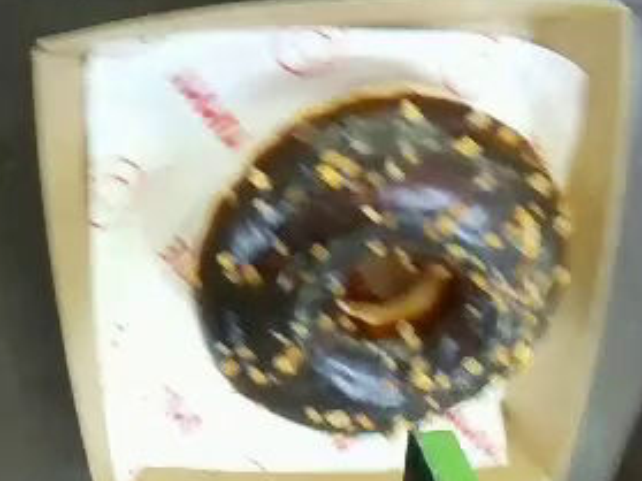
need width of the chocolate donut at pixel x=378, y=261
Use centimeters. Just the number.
9
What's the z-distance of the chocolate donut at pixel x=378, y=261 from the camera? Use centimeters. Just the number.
19
